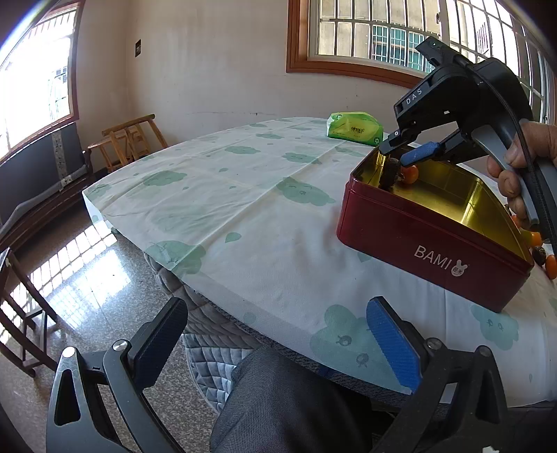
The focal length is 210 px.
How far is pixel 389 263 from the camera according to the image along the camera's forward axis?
142mm

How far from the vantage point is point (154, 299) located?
0.827 metres

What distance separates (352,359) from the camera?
3.61 inches

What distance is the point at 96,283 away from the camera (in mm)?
828

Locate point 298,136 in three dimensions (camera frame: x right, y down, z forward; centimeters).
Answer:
(4.7, -22.2, 43.9)

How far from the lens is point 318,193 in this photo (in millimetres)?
221

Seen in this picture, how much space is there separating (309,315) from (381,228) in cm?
7.5

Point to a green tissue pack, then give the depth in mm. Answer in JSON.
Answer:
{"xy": [355, 128], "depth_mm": 423}

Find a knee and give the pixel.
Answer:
(289, 401)

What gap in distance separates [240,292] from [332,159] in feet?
0.893

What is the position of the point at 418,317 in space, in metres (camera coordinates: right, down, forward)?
(0.088, 0.050, 0.105)

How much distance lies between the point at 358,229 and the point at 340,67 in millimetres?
969

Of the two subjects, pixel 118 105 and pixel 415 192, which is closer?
pixel 415 192

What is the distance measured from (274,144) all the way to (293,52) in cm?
83.8

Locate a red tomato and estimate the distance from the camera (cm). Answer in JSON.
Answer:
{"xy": [409, 173], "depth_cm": 24.9}

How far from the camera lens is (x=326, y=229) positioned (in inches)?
6.79

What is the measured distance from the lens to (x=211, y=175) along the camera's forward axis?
252mm

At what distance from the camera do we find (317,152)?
0.342 meters

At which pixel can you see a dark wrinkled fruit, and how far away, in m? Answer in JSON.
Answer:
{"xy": [391, 171], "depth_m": 0.225}

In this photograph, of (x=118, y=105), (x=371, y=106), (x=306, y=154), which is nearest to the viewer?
(x=306, y=154)

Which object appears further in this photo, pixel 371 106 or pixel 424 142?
pixel 371 106
